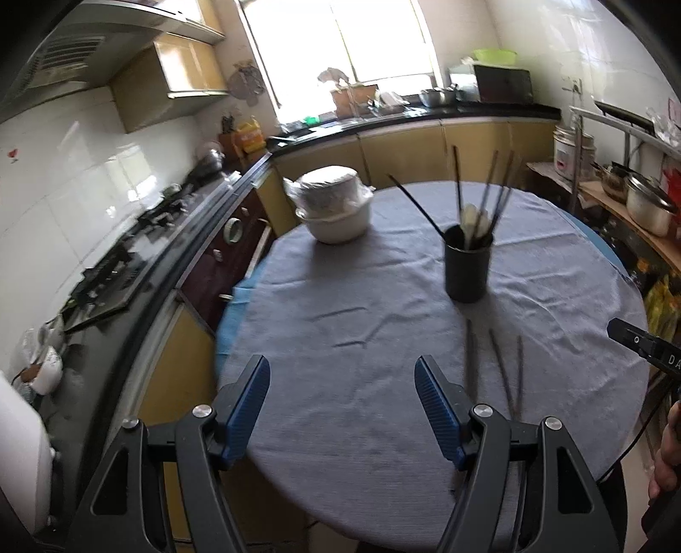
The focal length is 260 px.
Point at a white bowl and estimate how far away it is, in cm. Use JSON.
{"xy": [344, 227], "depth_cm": 56.0}
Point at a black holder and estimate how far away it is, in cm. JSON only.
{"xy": [467, 267], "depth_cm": 33.9}
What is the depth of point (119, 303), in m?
0.348
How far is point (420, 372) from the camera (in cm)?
10.7
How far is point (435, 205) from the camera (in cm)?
63.6
